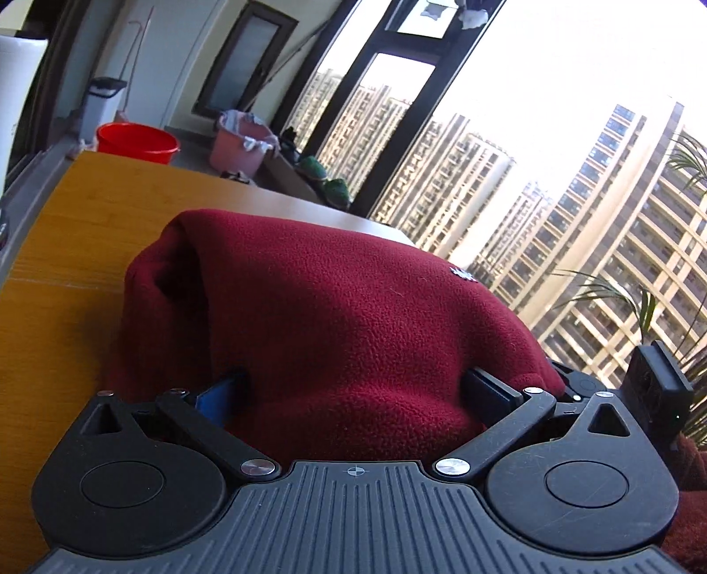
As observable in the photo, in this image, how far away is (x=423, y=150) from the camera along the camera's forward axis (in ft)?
4.46

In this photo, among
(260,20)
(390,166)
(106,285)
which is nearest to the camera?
(106,285)

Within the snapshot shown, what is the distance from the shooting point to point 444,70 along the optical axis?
1190 millimetres

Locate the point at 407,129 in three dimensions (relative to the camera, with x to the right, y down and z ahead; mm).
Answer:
(236, -720, 1347)

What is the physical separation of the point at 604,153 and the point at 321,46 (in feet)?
6.91

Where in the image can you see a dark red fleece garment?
(335,318)

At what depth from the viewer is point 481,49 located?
3.650 feet

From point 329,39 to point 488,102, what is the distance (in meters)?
1.53

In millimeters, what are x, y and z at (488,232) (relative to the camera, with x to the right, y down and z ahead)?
(503, -208, 1149)

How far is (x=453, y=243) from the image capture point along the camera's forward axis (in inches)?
49.47

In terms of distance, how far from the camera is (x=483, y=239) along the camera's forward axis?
1162mm

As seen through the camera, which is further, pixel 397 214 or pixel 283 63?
pixel 283 63

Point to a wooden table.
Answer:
(66,247)

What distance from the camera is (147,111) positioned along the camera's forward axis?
1715 mm

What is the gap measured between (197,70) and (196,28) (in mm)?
335

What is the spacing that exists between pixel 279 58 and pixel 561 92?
197.4 centimetres

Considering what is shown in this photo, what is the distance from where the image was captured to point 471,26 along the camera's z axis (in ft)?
3.26

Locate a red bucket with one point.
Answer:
[136, 144]

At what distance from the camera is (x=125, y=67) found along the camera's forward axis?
52.05 inches

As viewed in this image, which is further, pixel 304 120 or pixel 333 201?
pixel 304 120

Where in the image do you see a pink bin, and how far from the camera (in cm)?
(241,146), 171.3 cm
